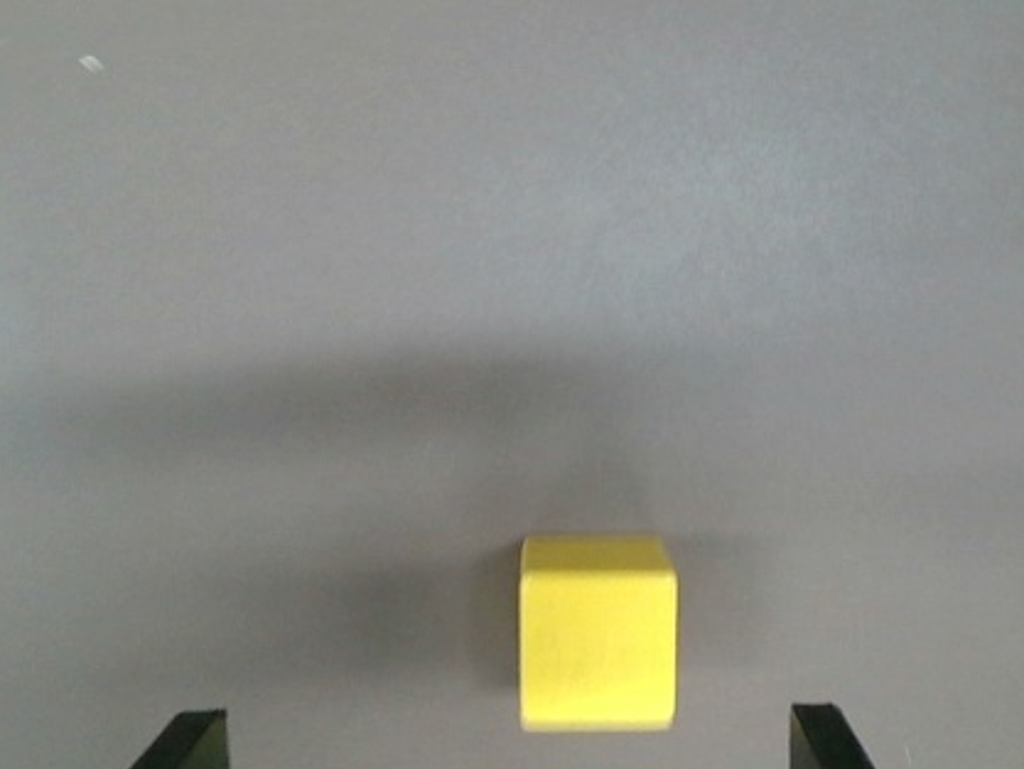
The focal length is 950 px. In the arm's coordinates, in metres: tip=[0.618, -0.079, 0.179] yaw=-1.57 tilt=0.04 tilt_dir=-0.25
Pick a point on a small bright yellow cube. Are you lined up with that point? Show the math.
Small bright yellow cube: at (597, 593)
Where the gripper would land: (533, 504)
Error right in the picture ≈ 0.021 m
Error up in the picture ≈ -0.017 m
Picture right, in the arm's axes = (cos(yaw), sin(yaw)) = (cos(-1.57), sin(-1.57)) = (0.001, -1.000)
Picture up, in the arm's axes = (-sin(yaw), cos(yaw)) = (1.000, 0.001)
Move = error right × picture right + error up × picture up = 0.021 × (0.001, -1.000) + (-0.017) × (1.000, 0.001) = (-0.017, -0.021) m
Target = tip + move = (0.618, -0.079) + (-0.017, -0.021) = (0.601, -0.100) m
Length of the move = √((-0.017)² + (-0.021)²) = 0.027 m
Lined up (within 0.02 m)? 0.027 ≥ 0.02, so no
